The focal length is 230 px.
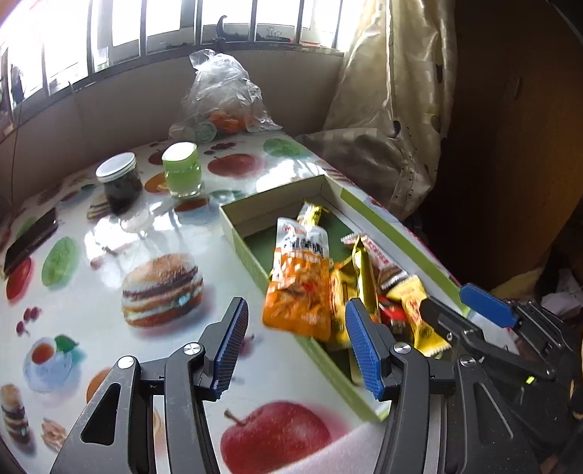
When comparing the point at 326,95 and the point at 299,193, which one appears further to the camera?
the point at 326,95

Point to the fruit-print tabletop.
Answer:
[87, 293]

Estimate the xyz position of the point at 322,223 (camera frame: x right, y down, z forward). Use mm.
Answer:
(38, -17, 285)

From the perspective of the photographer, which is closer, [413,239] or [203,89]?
[413,239]

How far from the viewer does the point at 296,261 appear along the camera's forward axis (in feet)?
0.630

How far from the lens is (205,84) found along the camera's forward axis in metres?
0.362

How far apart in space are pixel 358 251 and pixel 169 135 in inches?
17.68

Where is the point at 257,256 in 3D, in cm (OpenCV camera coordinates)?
(-3.5, 2.1, 24.0)

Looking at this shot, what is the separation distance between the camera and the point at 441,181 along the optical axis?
2.247 ft

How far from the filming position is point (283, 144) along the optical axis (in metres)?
0.439

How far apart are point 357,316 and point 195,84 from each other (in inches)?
18.70

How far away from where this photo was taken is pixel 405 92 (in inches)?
18.87

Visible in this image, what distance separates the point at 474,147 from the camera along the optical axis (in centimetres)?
57.5

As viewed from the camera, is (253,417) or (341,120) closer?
(253,417)

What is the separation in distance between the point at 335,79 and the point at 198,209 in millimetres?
633

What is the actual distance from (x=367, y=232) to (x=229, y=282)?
169 millimetres

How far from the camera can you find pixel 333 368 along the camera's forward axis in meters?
0.139

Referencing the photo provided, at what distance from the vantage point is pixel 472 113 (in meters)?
0.508
